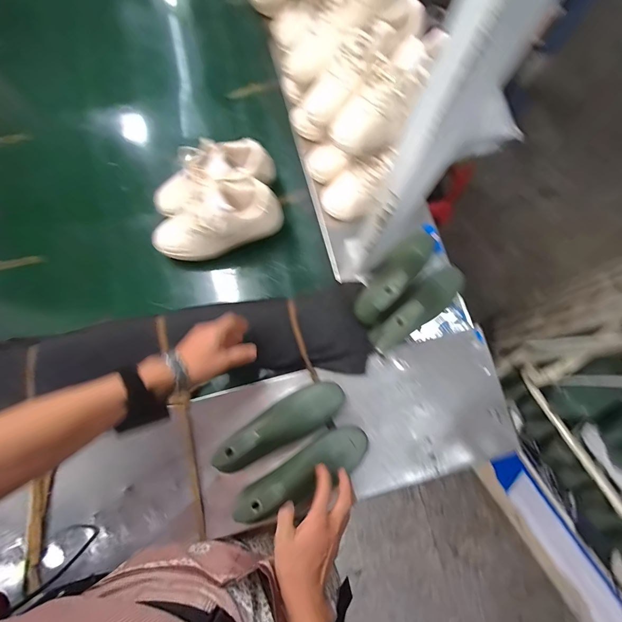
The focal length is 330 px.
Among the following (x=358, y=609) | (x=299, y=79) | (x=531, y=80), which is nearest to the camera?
(x=299, y=79)

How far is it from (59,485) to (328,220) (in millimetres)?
712

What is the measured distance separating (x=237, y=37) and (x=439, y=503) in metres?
1.76

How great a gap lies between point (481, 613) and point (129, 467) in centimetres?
132.3

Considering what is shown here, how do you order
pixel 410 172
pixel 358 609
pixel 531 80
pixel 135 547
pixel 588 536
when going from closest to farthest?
pixel 410 172 → pixel 135 547 → pixel 588 536 → pixel 358 609 → pixel 531 80

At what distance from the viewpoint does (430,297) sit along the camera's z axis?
627 mm

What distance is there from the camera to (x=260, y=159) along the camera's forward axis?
67.1cm

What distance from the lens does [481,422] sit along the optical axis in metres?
0.61

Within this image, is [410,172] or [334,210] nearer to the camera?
[410,172]

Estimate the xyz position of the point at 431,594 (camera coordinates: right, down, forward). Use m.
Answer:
(0.433, 1.020, 1.186)

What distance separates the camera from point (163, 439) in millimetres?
616

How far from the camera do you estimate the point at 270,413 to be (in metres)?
0.59

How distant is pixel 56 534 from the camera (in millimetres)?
556

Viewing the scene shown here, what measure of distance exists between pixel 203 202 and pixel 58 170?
1.885ft

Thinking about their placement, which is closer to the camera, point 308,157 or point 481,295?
point 308,157

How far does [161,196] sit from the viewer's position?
715 millimetres

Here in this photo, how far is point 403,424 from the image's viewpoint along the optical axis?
62.2 centimetres

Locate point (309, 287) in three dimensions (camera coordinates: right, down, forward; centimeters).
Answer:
(-0.3, -5.1, 70.8)

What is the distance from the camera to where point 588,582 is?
1.08 metres

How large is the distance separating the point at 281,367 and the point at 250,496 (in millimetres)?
223

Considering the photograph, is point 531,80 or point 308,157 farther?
point 531,80

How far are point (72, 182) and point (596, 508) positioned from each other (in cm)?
162.4

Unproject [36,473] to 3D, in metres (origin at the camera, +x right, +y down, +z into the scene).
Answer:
(-0.283, 0.168, 0.340)
